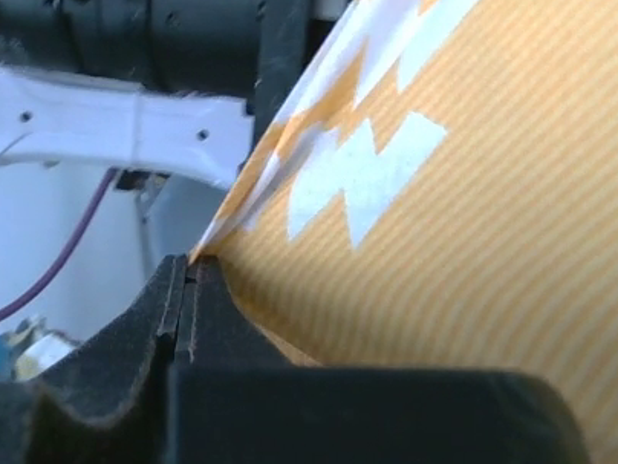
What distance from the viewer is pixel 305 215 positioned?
133 mm

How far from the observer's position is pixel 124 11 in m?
0.162

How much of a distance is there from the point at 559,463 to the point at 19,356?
1.509 meters

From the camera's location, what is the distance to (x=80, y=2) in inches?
6.41

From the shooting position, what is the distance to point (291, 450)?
32 millimetres

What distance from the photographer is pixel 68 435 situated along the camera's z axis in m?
0.040

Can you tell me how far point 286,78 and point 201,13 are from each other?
0.029 m

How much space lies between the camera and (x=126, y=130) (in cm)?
45.0

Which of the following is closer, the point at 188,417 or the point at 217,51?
the point at 188,417

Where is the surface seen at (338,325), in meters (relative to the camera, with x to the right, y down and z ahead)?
(0.005, 0.017, 0.129)

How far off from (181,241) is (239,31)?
784 mm

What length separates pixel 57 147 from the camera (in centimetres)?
43.5

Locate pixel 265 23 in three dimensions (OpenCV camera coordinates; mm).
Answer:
(-10, -48, 150)

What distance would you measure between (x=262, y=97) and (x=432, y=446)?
13.1cm

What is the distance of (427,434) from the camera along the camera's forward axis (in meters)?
0.034

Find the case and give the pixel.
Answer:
(611, 152)

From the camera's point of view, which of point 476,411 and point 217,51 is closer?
point 476,411
